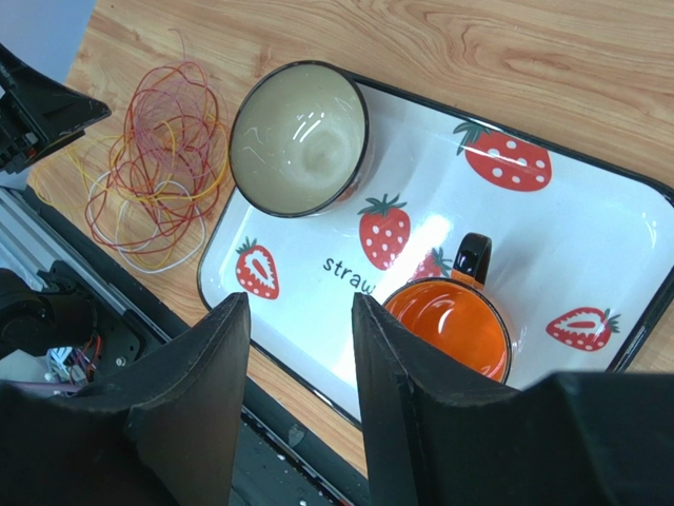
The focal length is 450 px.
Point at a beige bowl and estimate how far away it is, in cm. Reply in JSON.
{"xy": [298, 152], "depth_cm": 42.3}
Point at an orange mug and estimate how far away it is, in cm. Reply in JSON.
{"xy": [438, 306], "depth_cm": 29.9}
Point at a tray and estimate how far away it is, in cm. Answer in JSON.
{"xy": [594, 231], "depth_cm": 31.9}
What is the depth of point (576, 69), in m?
0.337
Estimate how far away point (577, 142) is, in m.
0.332
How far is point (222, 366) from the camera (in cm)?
9.9
